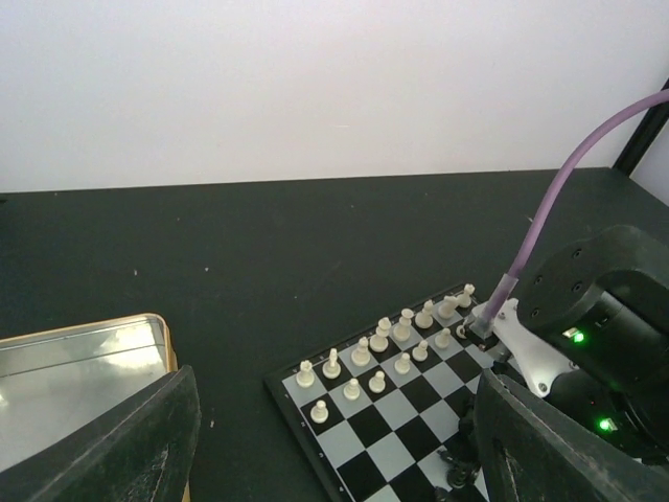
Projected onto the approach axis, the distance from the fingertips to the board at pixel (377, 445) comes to 7.2 in.
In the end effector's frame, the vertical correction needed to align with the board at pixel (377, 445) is 9.4 in down.
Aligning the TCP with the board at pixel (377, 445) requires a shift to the right.
